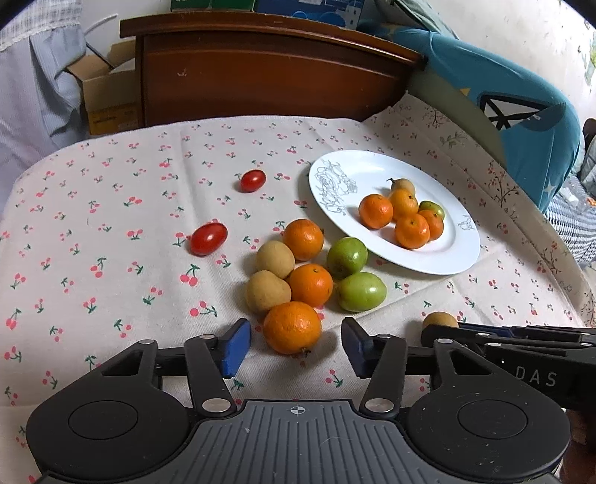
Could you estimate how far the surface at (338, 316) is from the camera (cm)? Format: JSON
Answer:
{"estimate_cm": 18.7}
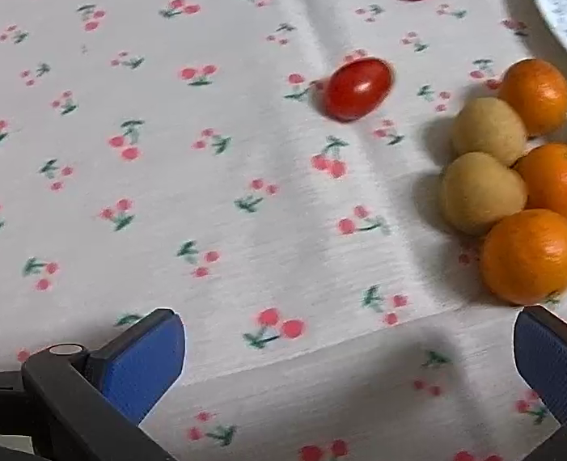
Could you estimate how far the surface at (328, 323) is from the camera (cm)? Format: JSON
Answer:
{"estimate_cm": 18.8}
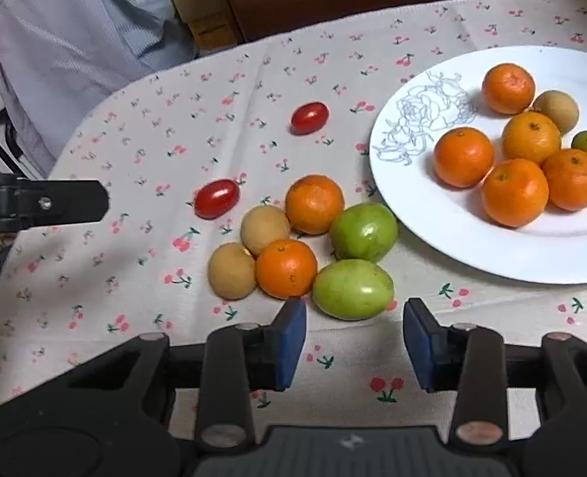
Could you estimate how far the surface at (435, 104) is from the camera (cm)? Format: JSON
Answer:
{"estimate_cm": 26.3}
